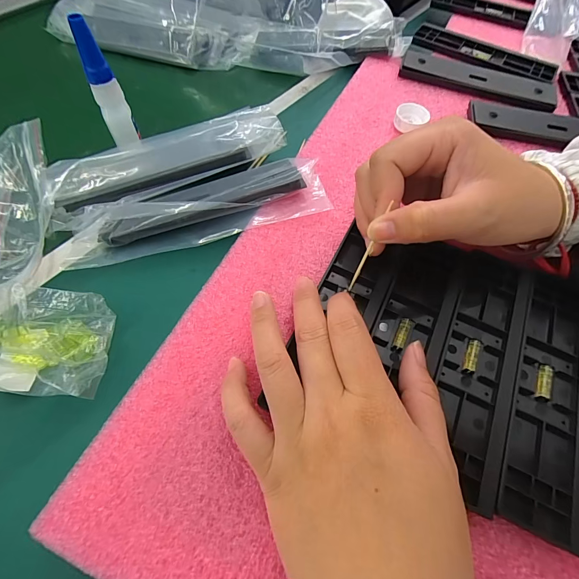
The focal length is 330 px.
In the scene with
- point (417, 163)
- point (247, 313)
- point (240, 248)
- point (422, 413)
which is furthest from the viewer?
point (240, 248)

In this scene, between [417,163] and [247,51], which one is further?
[247,51]

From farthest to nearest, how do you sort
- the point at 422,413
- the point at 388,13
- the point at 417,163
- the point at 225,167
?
the point at 388,13, the point at 225,167, the point at 417,163, the point at 422,413

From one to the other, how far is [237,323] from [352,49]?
344mm

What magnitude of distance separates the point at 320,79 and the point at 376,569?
435 mm

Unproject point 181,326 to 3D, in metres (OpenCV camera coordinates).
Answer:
(-0.068, 0.023, 0.207)

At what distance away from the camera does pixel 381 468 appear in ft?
0.431

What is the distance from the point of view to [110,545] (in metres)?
0.153

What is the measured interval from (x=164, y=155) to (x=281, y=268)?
14.9 centimetres

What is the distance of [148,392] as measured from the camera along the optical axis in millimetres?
187

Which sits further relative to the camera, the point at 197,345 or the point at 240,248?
the point at 240,248

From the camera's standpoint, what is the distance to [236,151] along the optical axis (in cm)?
28.1

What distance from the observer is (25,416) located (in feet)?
0.644

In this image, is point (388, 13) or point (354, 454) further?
point (388, 13)

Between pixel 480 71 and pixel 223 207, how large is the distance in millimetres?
323

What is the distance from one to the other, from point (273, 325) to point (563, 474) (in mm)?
168

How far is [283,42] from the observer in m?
0.390

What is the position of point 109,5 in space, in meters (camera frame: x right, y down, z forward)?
(-0.228, -0.361, 0.421)

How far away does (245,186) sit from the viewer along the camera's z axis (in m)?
0.256

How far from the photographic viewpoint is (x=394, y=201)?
191mm

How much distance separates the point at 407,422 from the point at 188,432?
113 millimetres

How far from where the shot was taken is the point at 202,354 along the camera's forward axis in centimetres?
20.0

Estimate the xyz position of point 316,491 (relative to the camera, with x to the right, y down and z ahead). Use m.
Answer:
(0.011, 0.083, 0.136)
